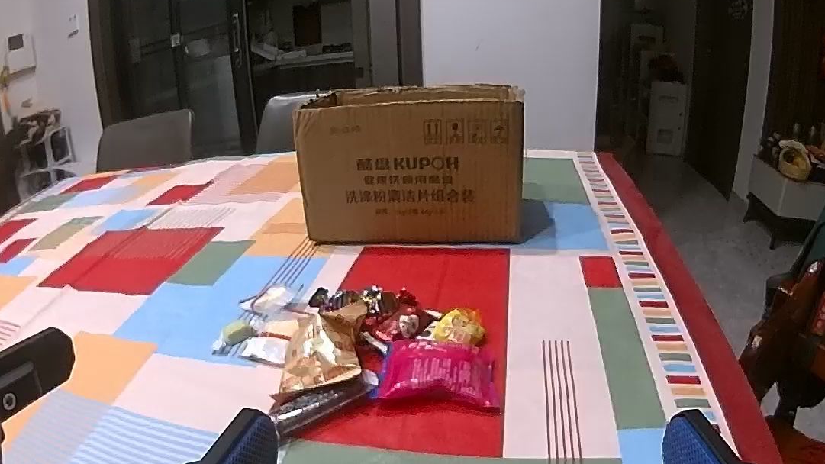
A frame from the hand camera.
1. Need to know how long the pink packet is before moving on. Reply in plain English.
The actual length of the pink packet is close to 0.074 m.
2. Given the cardboard box at x=393, y=164 and the pink packet, return the one farther from the camera. Reply in plain English.
Depth comparison of the cardboard box at x=393, y=164 and the pink packet: the farther is the cardboard box.
